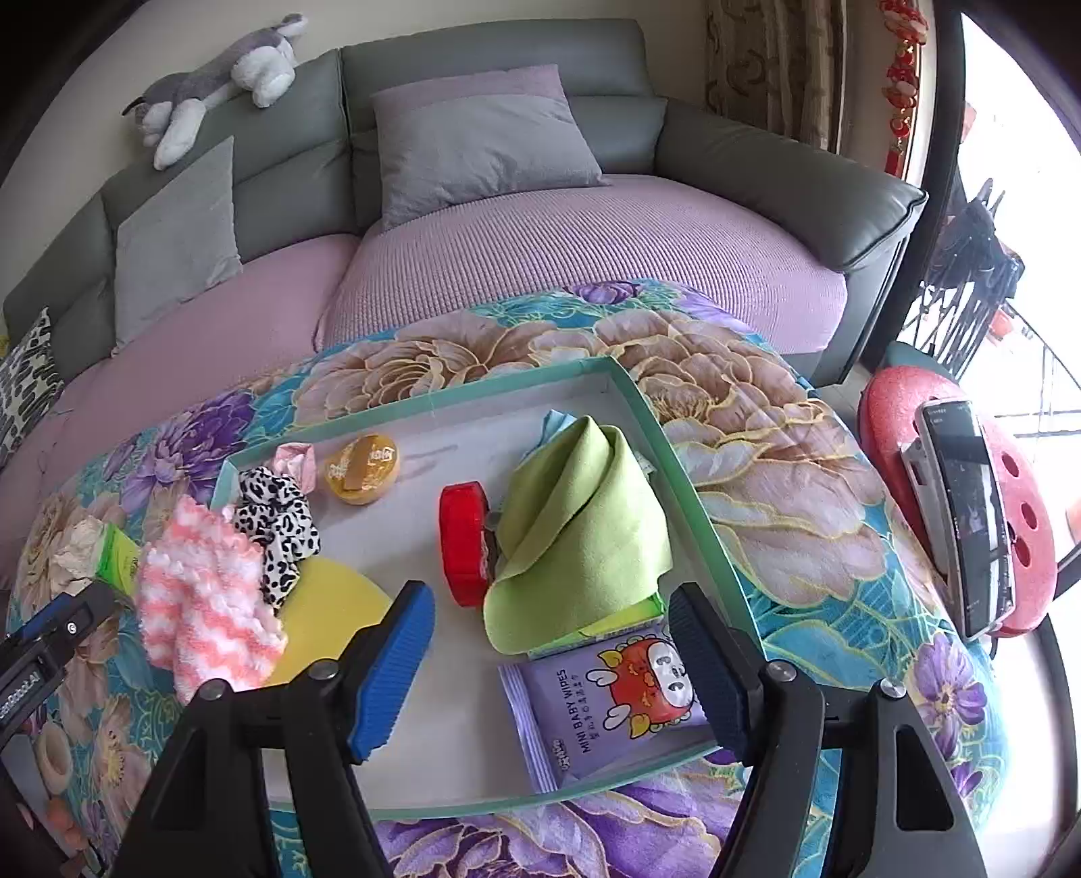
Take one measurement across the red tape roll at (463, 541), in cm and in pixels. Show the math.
Real size ≈ 5.6 cm
Opposite edges: (458, 483), (478, 609)
Size in the image = √((478 − 458)² + (609 − 483)²) = 128 px
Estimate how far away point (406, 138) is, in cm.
52.8
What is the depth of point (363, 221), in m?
0.731
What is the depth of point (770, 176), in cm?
54.7
